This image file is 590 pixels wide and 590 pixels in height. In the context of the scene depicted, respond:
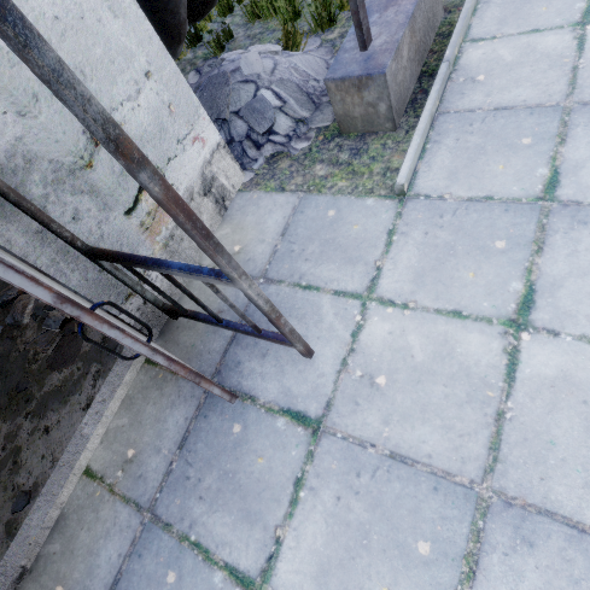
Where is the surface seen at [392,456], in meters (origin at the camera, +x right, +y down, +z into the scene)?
(0.59, 0.98, 2.32)

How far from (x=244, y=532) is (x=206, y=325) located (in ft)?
5.42

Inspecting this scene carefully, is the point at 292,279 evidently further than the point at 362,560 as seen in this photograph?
Yes

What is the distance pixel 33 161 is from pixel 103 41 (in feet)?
3.28

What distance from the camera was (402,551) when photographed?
6.77 ft

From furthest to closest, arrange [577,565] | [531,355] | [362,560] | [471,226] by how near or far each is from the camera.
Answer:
[471,226], [531,355], [362,560], [577,565]

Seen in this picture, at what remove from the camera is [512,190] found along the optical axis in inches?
116

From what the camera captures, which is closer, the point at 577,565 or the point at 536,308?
the point at 577,565

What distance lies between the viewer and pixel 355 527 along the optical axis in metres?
2.20

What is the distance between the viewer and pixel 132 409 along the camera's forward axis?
10.6 feet

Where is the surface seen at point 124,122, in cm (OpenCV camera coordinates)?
(-129, -130, 294)

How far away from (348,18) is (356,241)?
11.8 feet

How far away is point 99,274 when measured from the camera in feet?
9.69

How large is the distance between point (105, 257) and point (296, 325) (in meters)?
1.45

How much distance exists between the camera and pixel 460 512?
206 cm

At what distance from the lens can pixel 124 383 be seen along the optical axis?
3.31 meters

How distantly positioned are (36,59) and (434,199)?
2.79m

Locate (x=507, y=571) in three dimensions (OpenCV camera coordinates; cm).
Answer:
(104, 136, 188)

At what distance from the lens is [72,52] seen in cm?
256

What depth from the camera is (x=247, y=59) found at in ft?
14.4

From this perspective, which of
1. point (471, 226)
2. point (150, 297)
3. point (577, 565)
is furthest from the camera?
point (150, 297)

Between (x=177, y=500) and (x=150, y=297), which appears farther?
(x=150, y=297)

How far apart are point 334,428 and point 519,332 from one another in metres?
1.31
